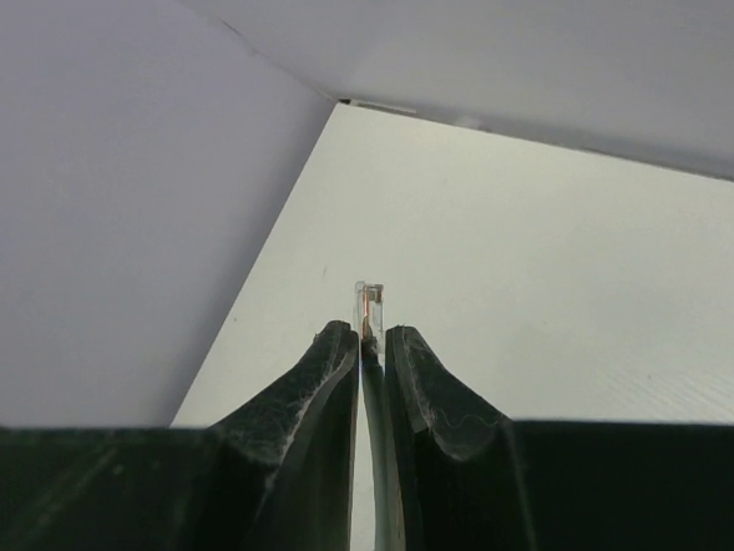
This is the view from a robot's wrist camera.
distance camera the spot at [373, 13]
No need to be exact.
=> Its depth is about 35 cm.
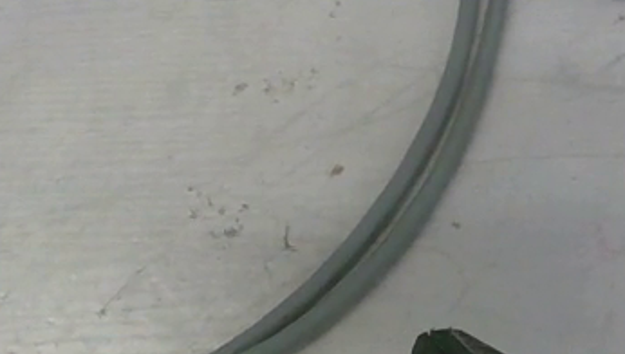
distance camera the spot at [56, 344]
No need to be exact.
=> Its depth is about 25 cm.
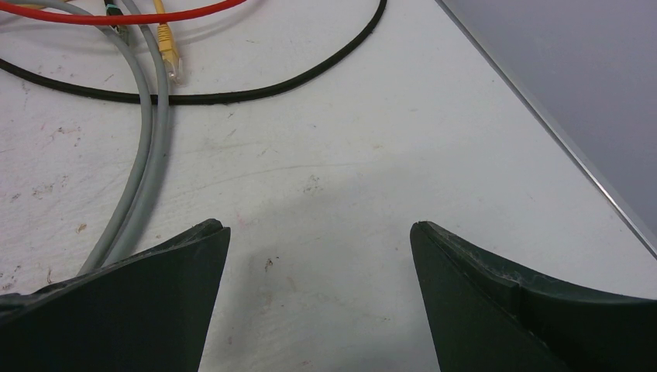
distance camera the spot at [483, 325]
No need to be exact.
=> Its depth is about 8 cm.
